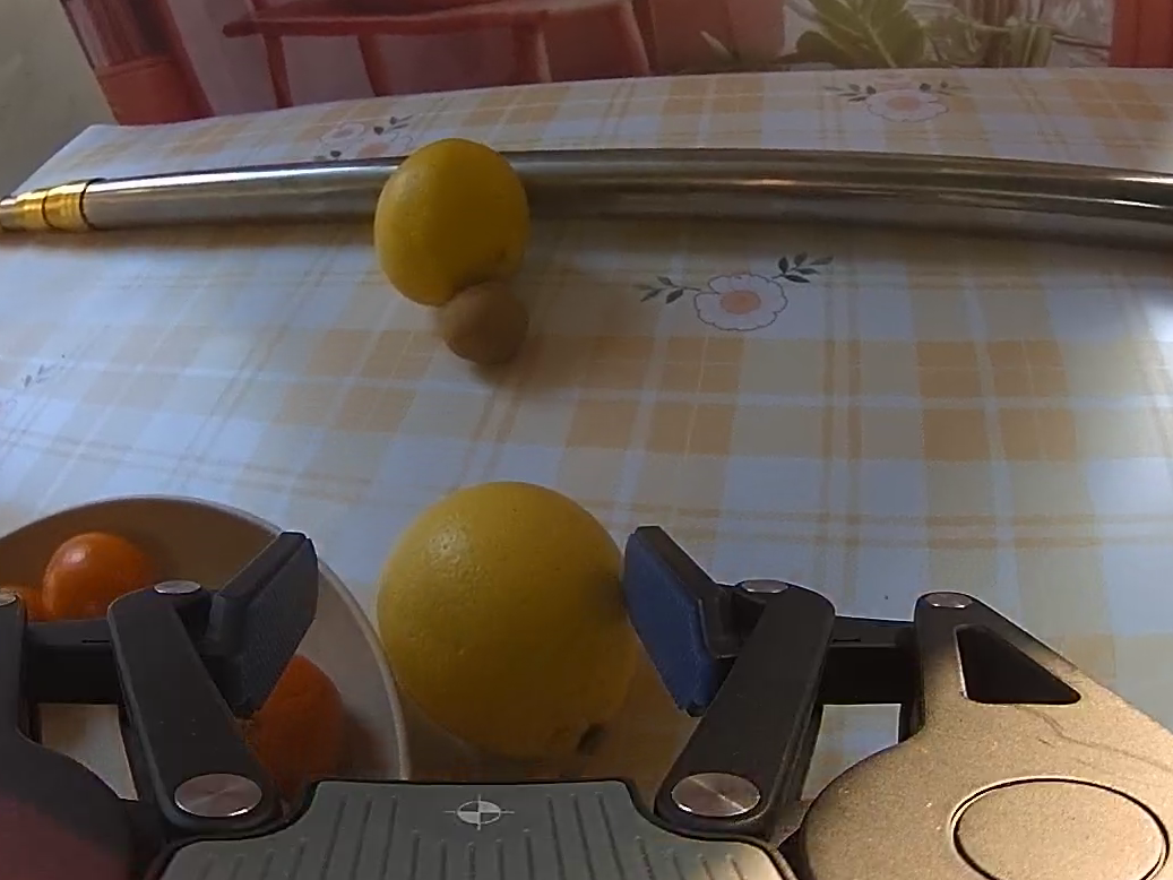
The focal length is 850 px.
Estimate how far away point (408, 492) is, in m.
0.251
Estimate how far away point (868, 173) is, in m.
0.268
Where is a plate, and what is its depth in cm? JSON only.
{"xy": [197, 541], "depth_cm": 22.6}
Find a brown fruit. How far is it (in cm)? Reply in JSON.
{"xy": [480, 321], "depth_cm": 27.4}
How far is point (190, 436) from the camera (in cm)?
29.6
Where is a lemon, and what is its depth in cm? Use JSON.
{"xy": [505, 628], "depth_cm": 15.5}
